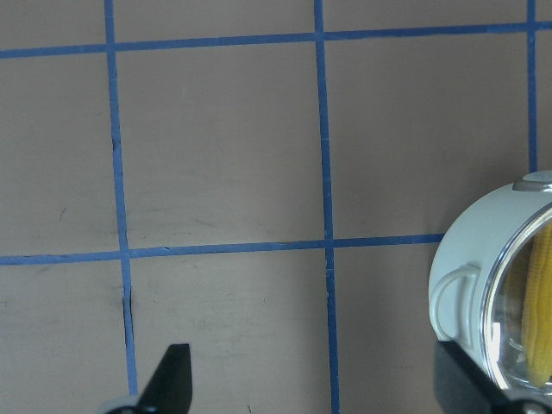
Query: Would moving the gripper 40 centimetres in its pointing direction leave it still before the corn seen at 537,304?
[A] Yes
[B] No
Result: [B]
Query: Identify whether the corn seen at 537,304 is left or right of the gripper in the image.
[A] left
[B] right
Result: [B]
